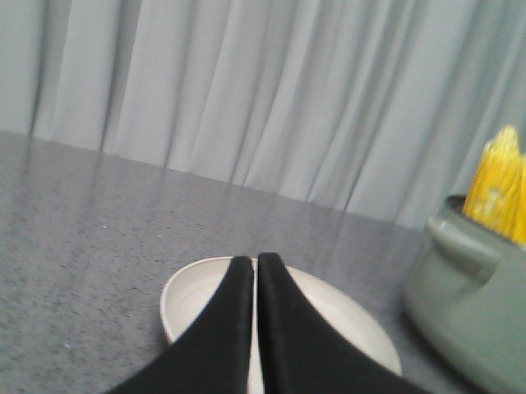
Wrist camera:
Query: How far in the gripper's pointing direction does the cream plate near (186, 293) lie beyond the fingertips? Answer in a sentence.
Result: The axial distance from the jaws to the cream plate near (186, 293) is 18.9 cm.
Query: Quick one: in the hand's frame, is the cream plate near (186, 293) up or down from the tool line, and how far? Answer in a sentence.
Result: The gripper's vertical error to the cream plate near (186, 293), expressed in its own frame, is 14.8 cm down.
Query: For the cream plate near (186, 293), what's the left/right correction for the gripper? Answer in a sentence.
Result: The lateral offset of the cream plate near (186, 293) from the gripper fingertips is 5.5 cm left.
